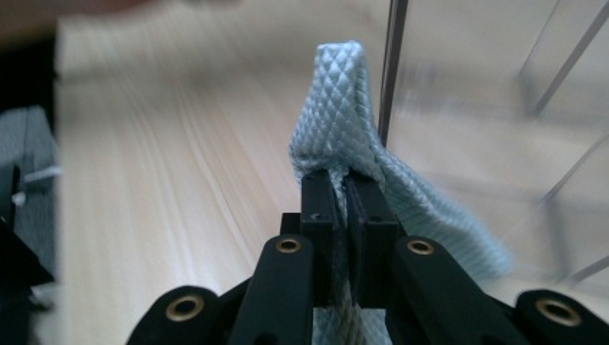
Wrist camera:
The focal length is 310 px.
Operator: How far is the spot at (385, 35) located from the pale blue cloth at (341, 117)?
Robot: 192 millimetres.
Operator: Report the depth difference of the spot at (395, 120) with respect to the pale blue cloth at (341, 117).
Robot: 98 millimetres.
Operator: Camera distance of the spot at (296, 255)?
Robot: 66 millimetres.
Operator: What distance separates the spot at (395, 120) from the spot at (190, 171)?
Robot: 127 millimetres.
Operator: please estimate depth for the spot at (509, 242)
Robot: 139 millimetres.
Operator: How far does the spot at (366, 102) lie from the point of view of this shot?
Robot: 94 millimetres.
Operator: Is the spot at (190, 171) more in the foreground than the spot at (385, 35)?
Robot: Yep.
Operator: From this vantage point, how far off is the spot at (66, 66)?
Robot: 266 millimetres.
